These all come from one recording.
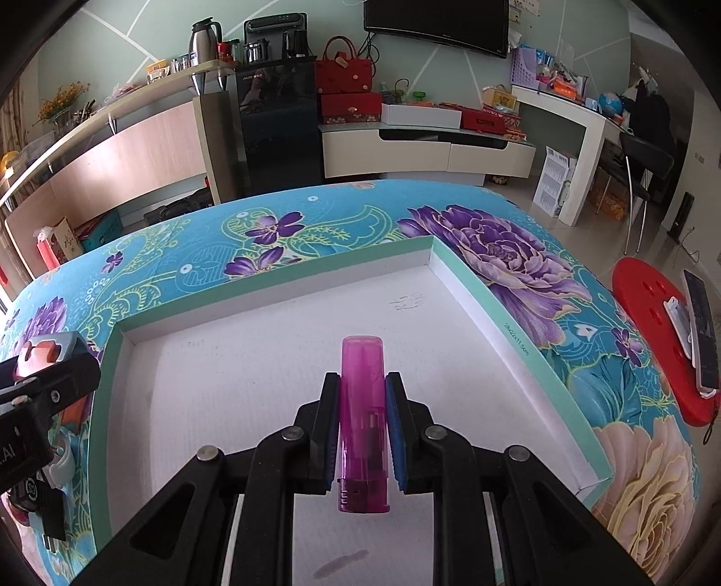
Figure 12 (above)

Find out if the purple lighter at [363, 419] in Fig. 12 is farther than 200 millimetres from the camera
nope

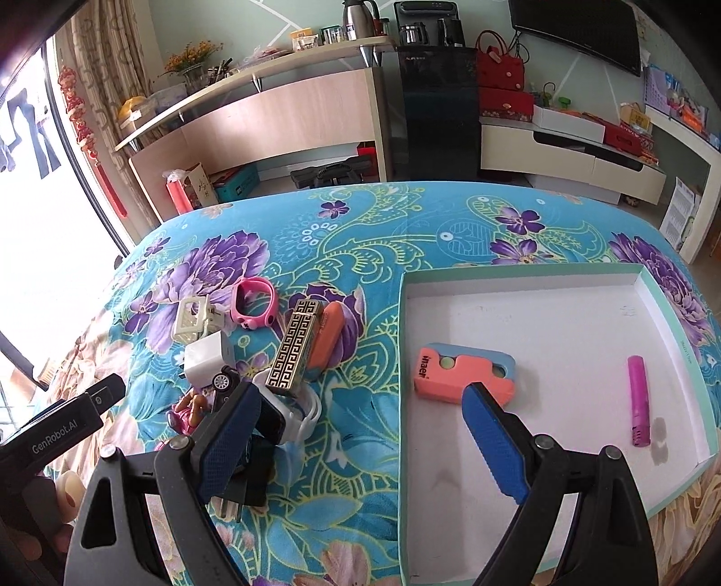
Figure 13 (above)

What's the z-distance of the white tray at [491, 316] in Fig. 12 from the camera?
180 millimetres

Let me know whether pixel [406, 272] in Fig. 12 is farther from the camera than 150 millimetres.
yep

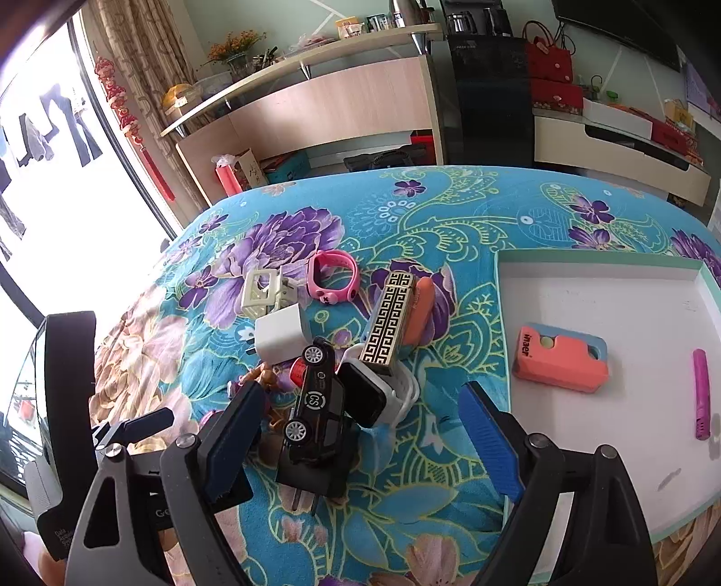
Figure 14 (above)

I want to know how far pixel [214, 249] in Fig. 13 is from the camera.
363 millimetres

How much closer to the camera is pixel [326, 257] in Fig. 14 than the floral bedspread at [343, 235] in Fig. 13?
45 millimetres

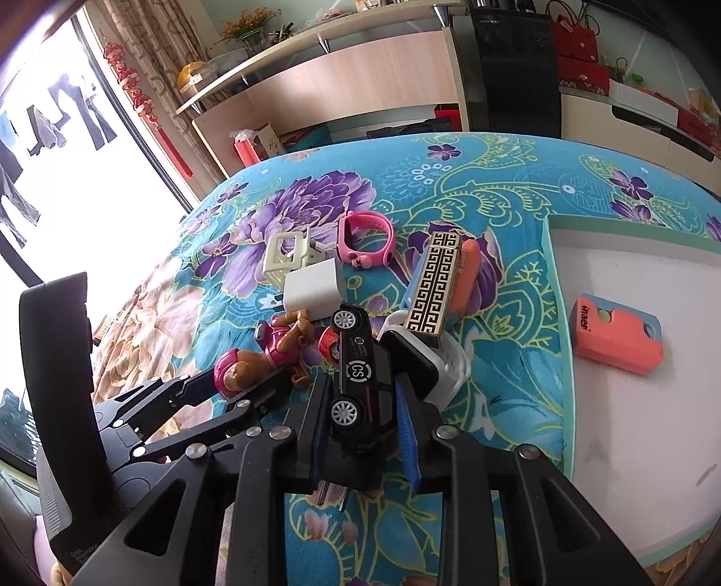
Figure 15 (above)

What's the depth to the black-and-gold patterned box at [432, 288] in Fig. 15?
153 millimetres

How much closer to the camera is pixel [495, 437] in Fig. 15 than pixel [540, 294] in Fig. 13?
99 millimetres

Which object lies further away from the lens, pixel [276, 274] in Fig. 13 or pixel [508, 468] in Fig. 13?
pixel [276, 274] in Fig. 13

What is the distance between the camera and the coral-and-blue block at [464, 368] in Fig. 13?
173 millimetres

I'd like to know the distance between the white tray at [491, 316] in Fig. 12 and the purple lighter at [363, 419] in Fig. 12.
124 millimetres

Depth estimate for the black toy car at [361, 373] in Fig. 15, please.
113 millimetres

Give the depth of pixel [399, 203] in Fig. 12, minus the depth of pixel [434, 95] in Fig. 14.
-355 millimetres

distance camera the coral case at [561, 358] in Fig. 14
139 millimetres

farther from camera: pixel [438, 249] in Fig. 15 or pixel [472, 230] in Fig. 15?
pixel [472, 230] in Fig. 15

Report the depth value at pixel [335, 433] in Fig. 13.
180 millimetres

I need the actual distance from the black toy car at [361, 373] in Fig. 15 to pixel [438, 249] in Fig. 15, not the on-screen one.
99 millimetres

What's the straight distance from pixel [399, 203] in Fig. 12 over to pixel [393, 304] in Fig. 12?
167 millimetres

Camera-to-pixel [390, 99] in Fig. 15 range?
1097 millimetres

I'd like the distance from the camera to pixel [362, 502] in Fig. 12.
88 millimetres

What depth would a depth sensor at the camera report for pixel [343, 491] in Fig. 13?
151 millimetres

